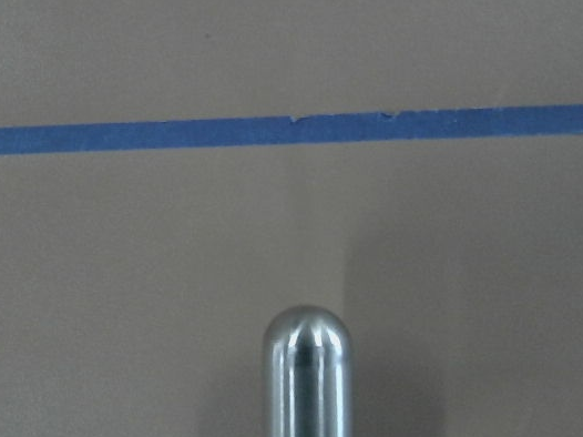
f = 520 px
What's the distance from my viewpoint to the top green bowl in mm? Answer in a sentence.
I can't find the top green bowl in this picture.
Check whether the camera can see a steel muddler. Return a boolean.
true
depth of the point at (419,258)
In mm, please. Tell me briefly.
Around 179 mm.
